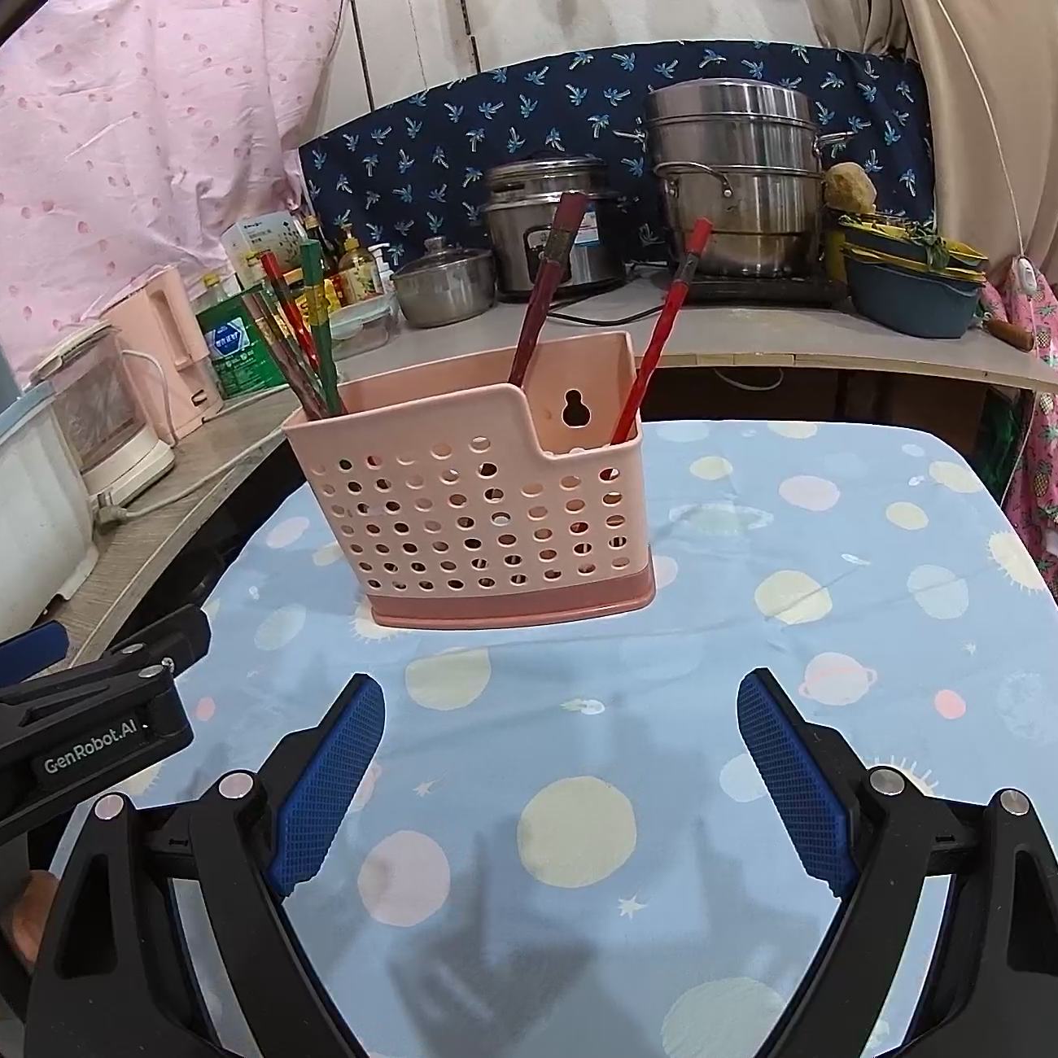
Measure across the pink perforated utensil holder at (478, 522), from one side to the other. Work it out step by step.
Real size ≈ 15.8 cm
Opposite edges: (453, 358), (497, 626)
Size in pixels = sqrt((497 - 453)^2 + (626 - 358)^2) = 272 px
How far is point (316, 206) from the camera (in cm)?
93.7
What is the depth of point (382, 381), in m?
0.27
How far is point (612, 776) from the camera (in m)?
0.21
